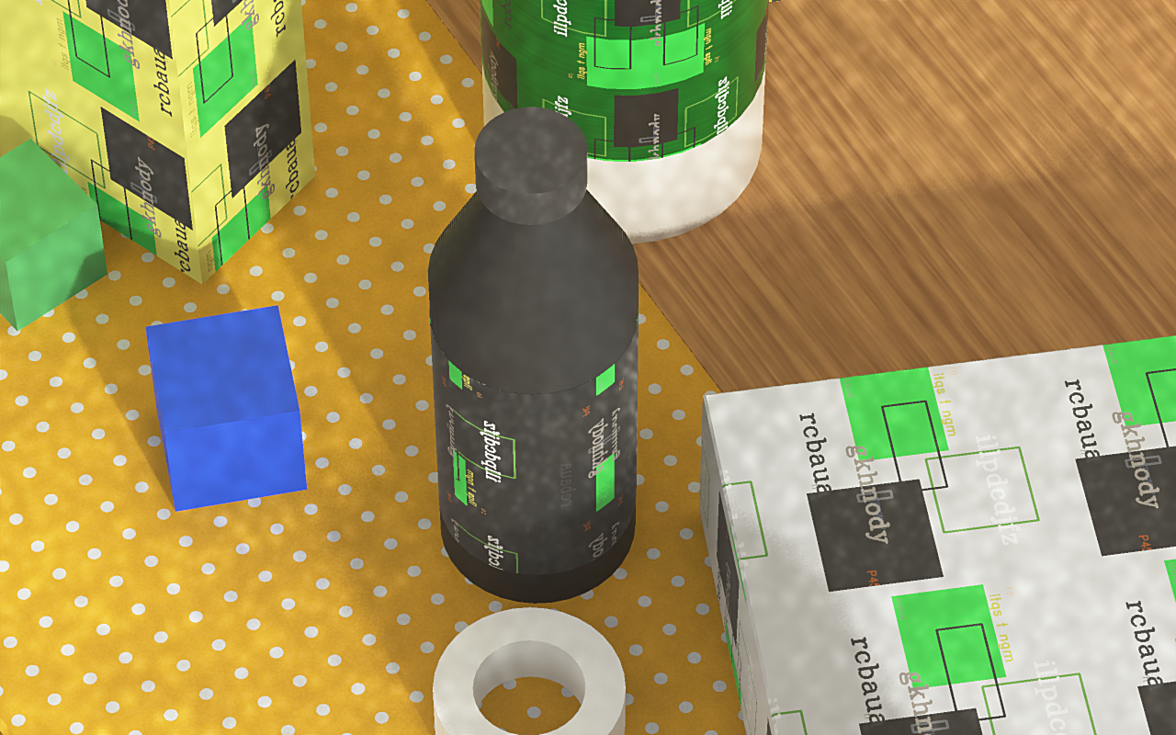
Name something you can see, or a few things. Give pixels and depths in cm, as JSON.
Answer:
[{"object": "bottle", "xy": [535, 368], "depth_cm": 119.1}]

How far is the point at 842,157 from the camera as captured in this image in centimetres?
138.3

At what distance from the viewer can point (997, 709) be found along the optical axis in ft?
3.90

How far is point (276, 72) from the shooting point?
1.32m

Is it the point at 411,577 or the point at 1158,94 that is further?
the point at 1158,94

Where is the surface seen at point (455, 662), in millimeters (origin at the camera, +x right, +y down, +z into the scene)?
(-38, 84, 1247)

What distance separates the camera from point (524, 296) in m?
1.18

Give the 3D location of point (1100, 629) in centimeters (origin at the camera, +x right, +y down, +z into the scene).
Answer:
(14.1, 7.2, 120.6)

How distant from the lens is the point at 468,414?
1.22m

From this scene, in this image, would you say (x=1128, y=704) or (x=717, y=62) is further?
(x=717, y=62)

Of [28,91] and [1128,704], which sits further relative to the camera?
[28,91]

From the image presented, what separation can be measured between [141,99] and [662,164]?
0.16m

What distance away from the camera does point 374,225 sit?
136.8 centimetres

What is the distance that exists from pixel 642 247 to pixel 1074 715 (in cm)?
24.5

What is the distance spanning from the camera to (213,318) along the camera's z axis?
1296 mm

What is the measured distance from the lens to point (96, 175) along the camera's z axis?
1349mm

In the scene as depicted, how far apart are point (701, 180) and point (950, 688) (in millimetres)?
221

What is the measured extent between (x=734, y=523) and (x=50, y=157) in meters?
0.27
